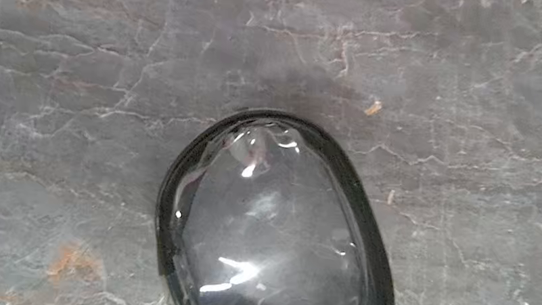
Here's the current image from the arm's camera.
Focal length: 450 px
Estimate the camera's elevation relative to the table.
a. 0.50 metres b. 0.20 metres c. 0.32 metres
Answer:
b
